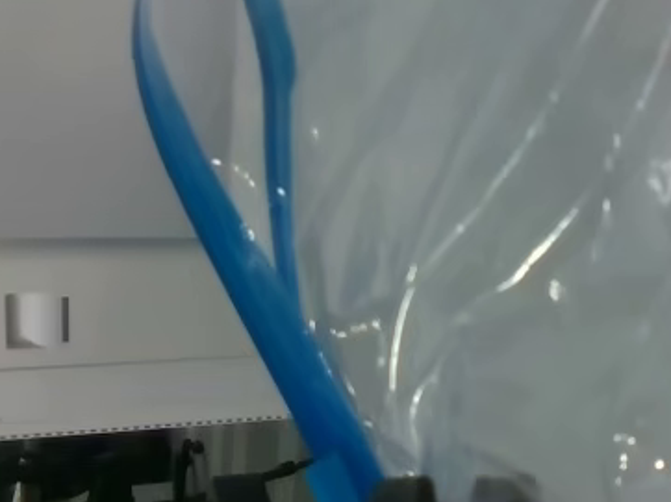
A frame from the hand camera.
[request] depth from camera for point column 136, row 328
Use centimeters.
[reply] Roughly 77.5 cm.
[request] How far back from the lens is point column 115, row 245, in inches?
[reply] Roughly 28.9 in.
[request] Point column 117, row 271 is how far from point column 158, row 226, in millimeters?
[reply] Roughly 64 mm.
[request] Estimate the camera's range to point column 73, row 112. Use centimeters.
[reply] Roughly 64.4 cm.
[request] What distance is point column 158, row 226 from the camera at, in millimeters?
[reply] Roughly 698 mm.
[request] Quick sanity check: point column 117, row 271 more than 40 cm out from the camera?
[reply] Yes.
